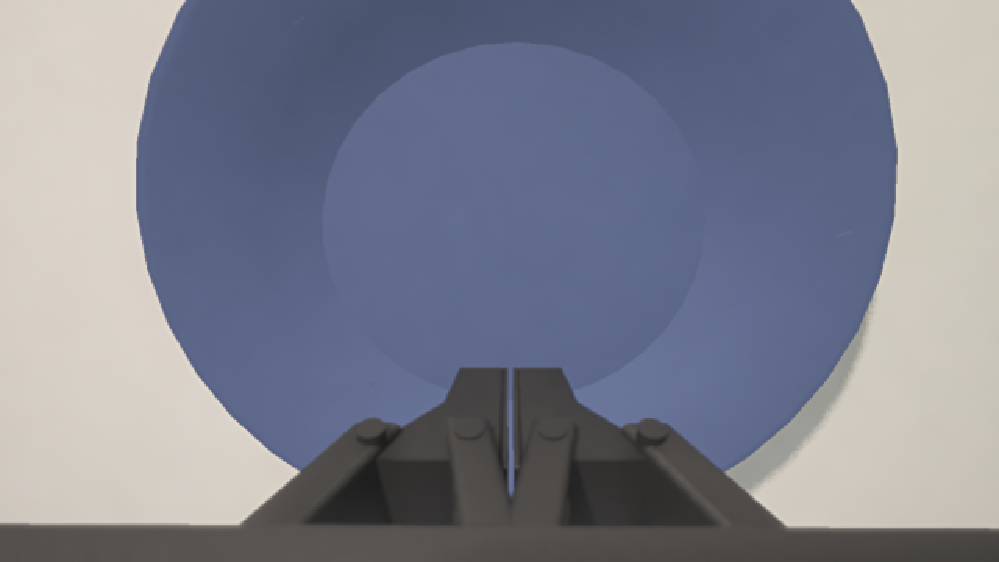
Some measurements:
My fingers reach pixel (956, 64) once I move 12.6 centimeters to the right, 5.4 centimeters up and 8.7 centimeters forward.
In the pointing direction, the distance still to close between the jaws and the plate at (515, 206) is 8.1 centimeters.
Pixel (49, 152) lies roughly 16.5 centimeters from the fingertips.
Using the gripper's own axes, the move from the fingertips to pixel (519, 100) is 0.2 centimeters to the right, 4.4 centimeters up and 8.1 centimeters forward.
In the plane perpendicular to the gripper's axis, the tool must move to align with the plate at (515, 206) by 0.2 centimeters to the right and 1.3 centimeters up.
